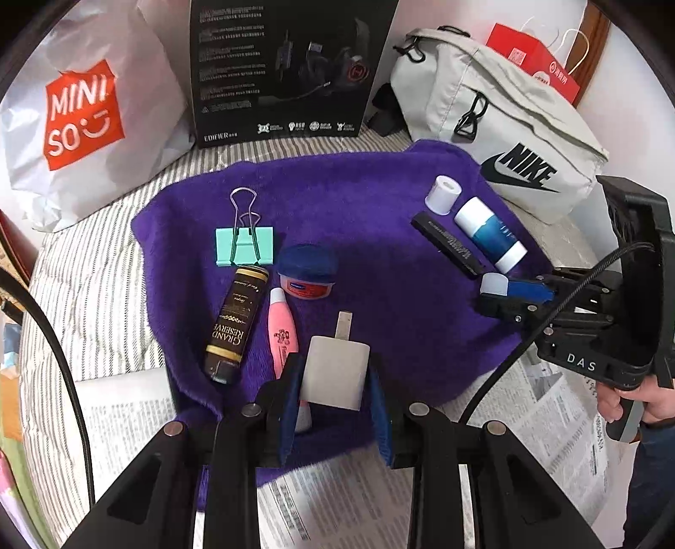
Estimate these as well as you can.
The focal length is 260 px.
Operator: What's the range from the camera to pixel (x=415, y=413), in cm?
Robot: approximately 7.1 cm
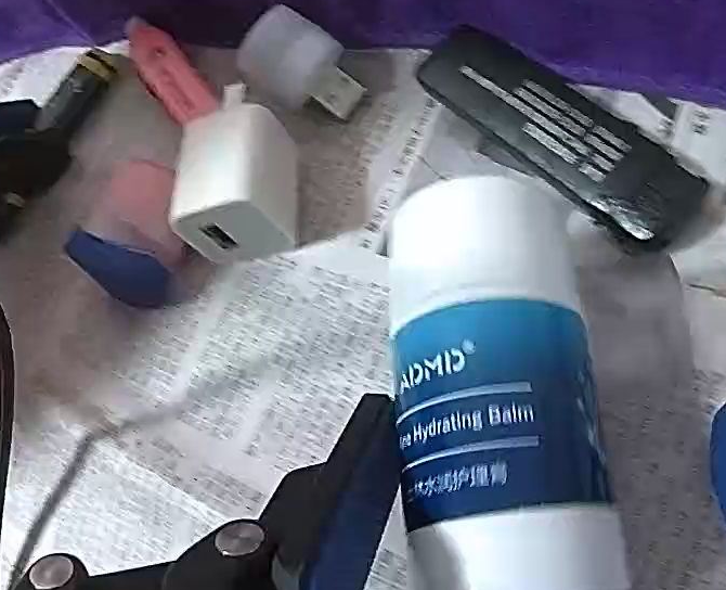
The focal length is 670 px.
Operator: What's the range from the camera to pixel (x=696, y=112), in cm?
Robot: approximately 14.0 cm
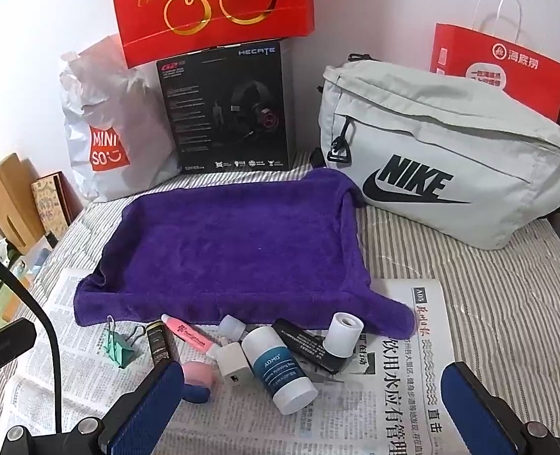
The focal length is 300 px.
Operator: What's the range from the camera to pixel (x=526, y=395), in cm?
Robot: approximately 18.4 cm
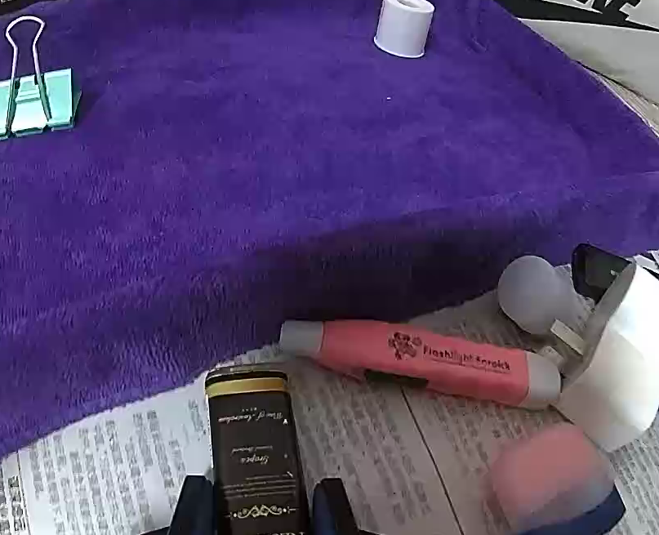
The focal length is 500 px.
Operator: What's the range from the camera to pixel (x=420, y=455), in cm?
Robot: approximately 13.2 cm
